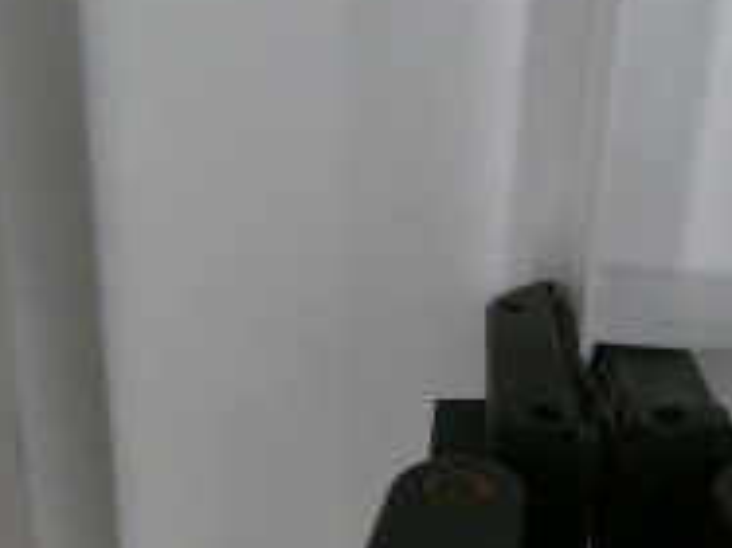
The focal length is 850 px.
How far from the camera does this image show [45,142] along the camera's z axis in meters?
0.17

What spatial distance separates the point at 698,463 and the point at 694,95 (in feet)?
0.28

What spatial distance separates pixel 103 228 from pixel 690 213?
0.11 meters

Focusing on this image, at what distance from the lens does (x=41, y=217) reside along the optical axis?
0.17m

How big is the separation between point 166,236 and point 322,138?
37 mm

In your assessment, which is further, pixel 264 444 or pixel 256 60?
pixel 264 444

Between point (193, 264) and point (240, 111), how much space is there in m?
0.03

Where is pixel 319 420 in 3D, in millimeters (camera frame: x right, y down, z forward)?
(-9, 30, 177)

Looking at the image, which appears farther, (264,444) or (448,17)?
(264,444)

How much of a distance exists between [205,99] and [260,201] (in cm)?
2.1

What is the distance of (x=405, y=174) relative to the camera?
159 millimetres

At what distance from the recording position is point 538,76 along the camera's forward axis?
0.14 metres

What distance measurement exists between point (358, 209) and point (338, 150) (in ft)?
0.04

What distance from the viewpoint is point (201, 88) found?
157mm

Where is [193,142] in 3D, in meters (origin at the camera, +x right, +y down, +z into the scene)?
(-0.030, -0.023, 0.162)

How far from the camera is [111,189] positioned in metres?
0.17

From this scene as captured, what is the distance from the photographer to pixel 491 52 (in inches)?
5.71

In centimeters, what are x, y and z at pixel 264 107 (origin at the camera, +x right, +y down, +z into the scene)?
(-1.7, -2.9, 15.7)

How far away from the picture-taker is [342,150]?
0.16 metres

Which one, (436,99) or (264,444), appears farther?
(264,444)

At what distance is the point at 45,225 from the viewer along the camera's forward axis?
172 mm
